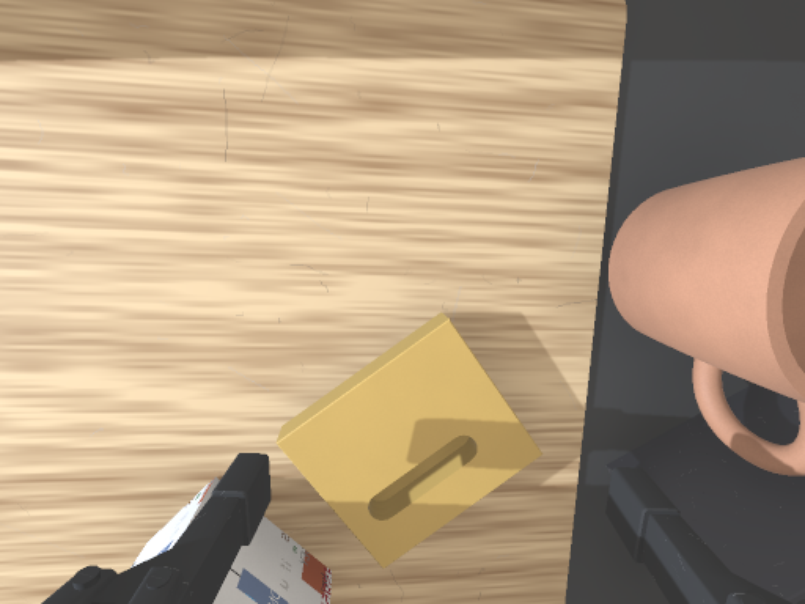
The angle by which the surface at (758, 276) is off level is 89°.
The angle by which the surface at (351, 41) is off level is 0°.
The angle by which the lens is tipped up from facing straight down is 11°.
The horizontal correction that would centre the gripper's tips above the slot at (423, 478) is 1.9cm.
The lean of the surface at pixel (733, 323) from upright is 1°.
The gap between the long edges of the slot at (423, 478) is 1.2cm.
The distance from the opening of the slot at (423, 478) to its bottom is 1.3cm.
